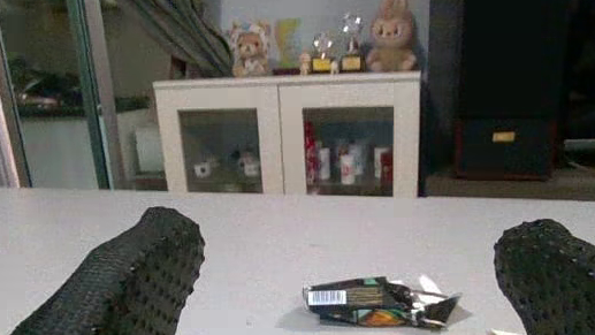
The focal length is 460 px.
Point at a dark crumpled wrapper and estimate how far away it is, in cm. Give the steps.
Location: (378, 303)
Edge pixels: (302, 297), (457, 303)
Apparent size = √((457 - 302)² + (303 - 297)²) = 155 px
True size ≈ 12.1 cm
Distance = focal length × true size / apparent size = 460 × 12.1 / 155 = 35.9 cm
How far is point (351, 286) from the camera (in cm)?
36.7
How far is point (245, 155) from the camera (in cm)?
129.0
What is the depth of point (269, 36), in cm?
136.9
